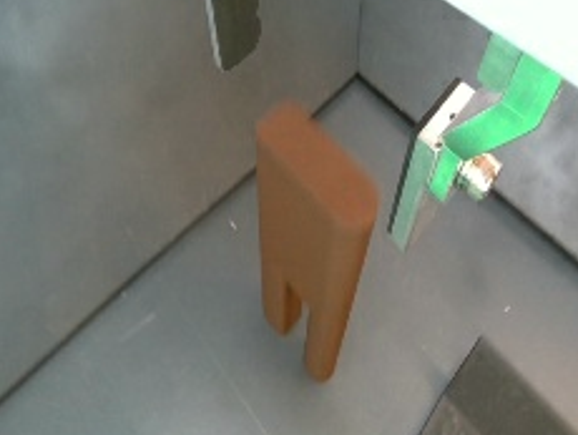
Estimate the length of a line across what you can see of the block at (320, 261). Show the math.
Real span: about 14.8 cm
Edges: (315, 125), (325, 379)
Apparent span = sqrt((325 - 315)^2 + (379 - 125)^2) = 254 px
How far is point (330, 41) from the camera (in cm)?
39.3
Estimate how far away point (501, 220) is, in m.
0.346
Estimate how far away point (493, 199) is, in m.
0.356
